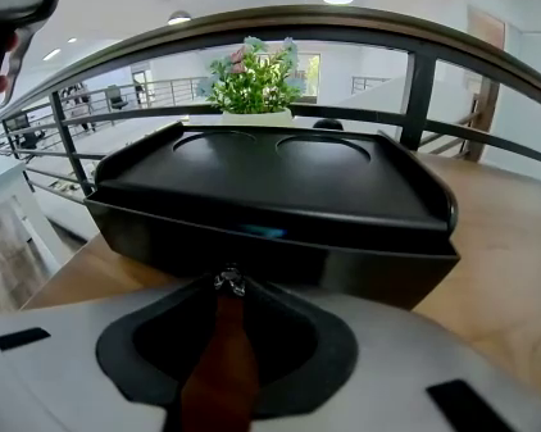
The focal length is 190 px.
**Question:** I'd like to know which is nearer the camera: the spot at pixel (204, 18) or the spot at pixel (373, 178). Use a full sentence.
**Answer:** The spot at pixel (204, 18) and the spot at pixel (373, 178) differ in depth, and the closer of them is the spot at pixel (373, 178).

**Question:** So how far away from us is the spot at pixel (235, 117) in this picture? Roughly is fine. Use a full sentence.
**Answer:** The spot at pixel (235, 117) has a depth from the camera of 28 cm.

**Question:** What distance is the spot at pixel (285, 67) from the camera at? Roughly is fine. Use a full sentence.
**Answer:** The distance from the camera to the spot at pixel (285, 67) is 28 cm.

